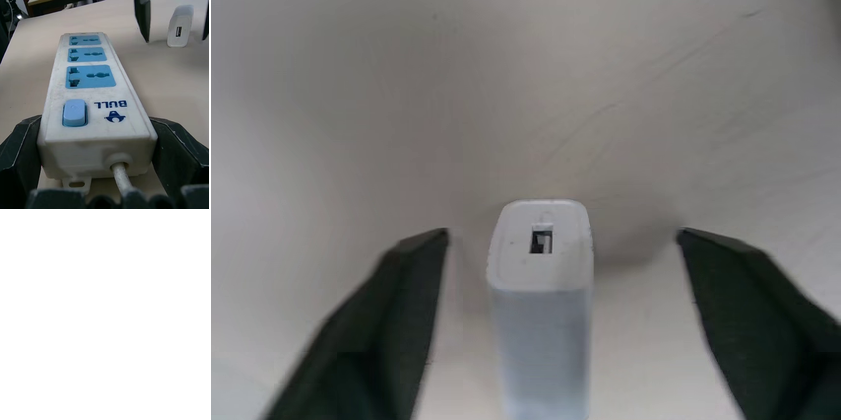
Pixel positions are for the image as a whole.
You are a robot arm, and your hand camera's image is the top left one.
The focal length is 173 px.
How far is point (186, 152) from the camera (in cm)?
6.2
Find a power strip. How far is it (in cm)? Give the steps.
Pixel: (93, 109)
Opposite edges: (43, 113), (138, 98)
Size in pixels = √((138 - 43)² + (113 - 98)²) = 96 px
Actual size ≈ 5.1 cm
Depth = focal length × actual size / size in pixels = 173 × 5.1 / 96 = 9.2 cm
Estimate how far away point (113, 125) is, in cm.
7.8
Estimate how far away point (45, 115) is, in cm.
8.6
